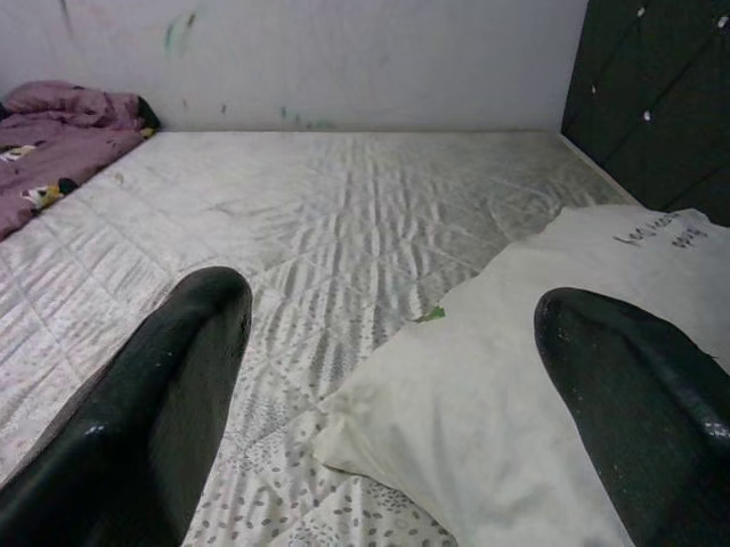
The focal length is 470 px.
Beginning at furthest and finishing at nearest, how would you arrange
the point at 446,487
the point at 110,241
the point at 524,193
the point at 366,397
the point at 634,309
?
the point at 524,193 > the point at 110,241 > the point at 366,397 > the point at 446,487 > the point at 634,309

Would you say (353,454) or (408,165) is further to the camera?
(408,165)

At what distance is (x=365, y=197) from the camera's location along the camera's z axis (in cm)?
102.8

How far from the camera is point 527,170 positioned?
1152 mm

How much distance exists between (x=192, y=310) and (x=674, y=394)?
0.242 ft

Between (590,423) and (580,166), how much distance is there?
1.22 m

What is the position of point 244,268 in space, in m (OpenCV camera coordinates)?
(-0.212, -0.007, 0.795)

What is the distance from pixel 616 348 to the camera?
0.248ft

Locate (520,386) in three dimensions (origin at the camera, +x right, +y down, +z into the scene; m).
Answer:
(0.126, 0.095, 0.382)

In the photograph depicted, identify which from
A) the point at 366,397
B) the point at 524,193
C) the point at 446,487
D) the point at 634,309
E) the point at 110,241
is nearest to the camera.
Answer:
the point at 634,309

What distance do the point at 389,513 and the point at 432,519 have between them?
41 millimetres

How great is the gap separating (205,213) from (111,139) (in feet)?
1.76

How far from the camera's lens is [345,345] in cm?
63.7

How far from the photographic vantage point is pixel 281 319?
68.4cm

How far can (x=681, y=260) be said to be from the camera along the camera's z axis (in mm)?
511

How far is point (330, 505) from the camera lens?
0.45m

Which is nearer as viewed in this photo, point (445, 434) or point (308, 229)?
point (445, 434)

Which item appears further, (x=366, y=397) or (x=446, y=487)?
(x=366, y=397)

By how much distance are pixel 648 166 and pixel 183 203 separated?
991 mm

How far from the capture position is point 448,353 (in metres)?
0.43

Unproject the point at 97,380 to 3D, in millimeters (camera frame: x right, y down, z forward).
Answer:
(-37, 15, 64)

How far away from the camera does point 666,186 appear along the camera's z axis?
90.0cm

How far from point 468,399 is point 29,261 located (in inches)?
32.56
